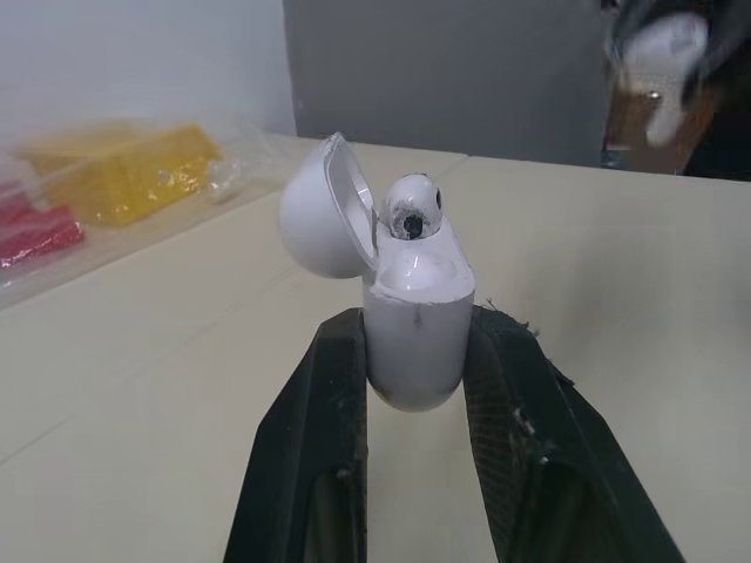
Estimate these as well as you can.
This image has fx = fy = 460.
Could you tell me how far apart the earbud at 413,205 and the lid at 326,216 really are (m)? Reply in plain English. Around 0.016 m.
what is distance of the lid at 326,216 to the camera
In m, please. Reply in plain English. 0.074 m from the camera.
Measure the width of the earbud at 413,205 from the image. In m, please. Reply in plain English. Something like 0.011 m.
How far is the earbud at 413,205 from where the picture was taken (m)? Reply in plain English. Looks like 0.081 m.
